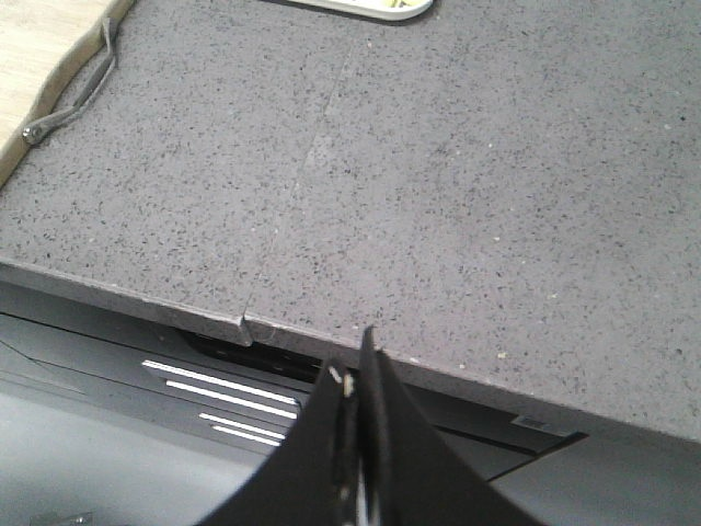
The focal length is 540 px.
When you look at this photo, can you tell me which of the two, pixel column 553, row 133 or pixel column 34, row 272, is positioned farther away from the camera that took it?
Pixel column 553, row 133.

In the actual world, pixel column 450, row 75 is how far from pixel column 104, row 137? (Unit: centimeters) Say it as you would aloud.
Twenty-four centimetres.

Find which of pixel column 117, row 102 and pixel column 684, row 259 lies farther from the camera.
Pixel column 117, row 102.

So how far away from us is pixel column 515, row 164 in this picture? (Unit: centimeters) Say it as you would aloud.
Thirty-five centimetres.

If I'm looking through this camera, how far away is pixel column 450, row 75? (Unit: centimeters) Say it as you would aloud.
Thirty-nine centimetres.

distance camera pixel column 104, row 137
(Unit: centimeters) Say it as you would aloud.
Thirty-six centimetres.

